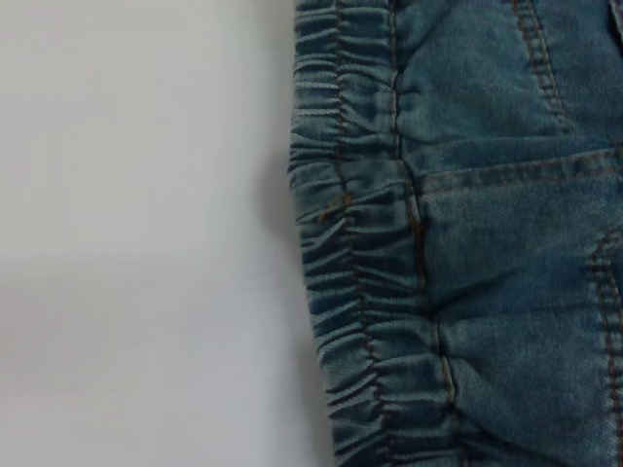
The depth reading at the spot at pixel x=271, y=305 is 9.2 inches.
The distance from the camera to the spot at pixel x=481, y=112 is 9.9 inches.
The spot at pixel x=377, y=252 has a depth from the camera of 8.8 inches.
